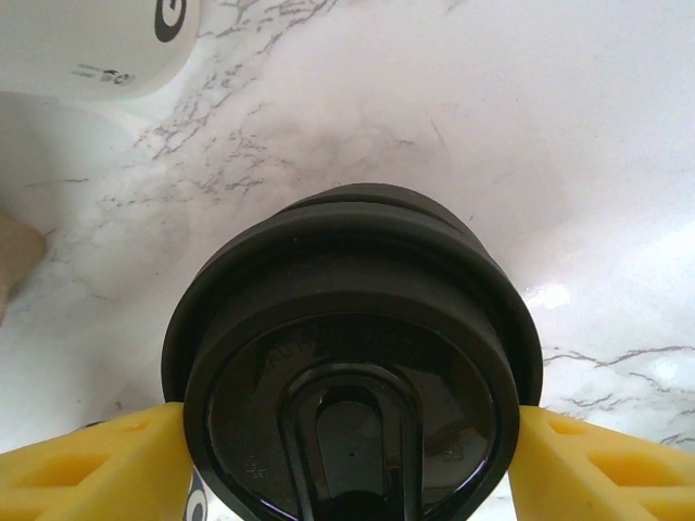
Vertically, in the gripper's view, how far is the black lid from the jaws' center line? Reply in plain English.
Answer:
I'd say 2.2 cm up.
